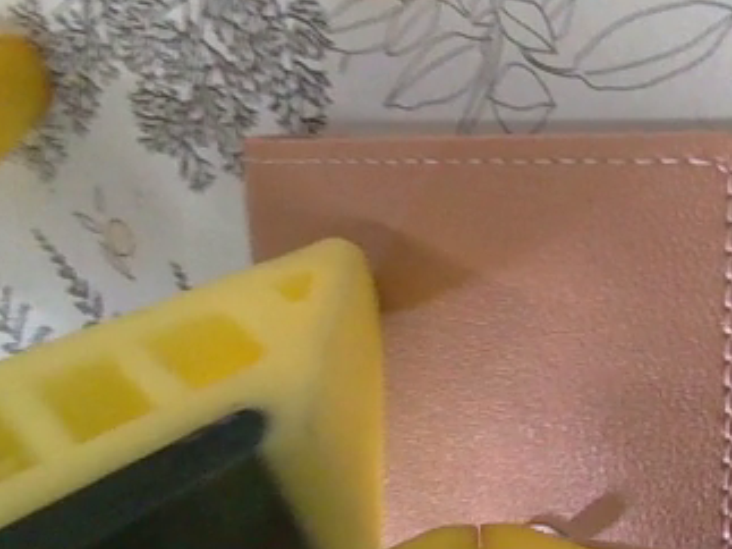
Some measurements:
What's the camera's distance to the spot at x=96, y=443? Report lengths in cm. about 7.7 cm
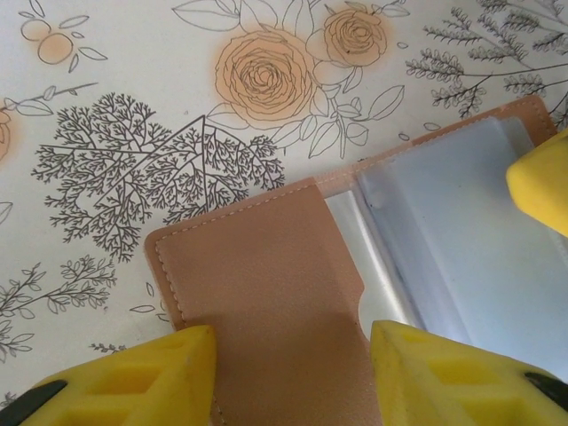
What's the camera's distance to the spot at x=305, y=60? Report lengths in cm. about 13.7 cm
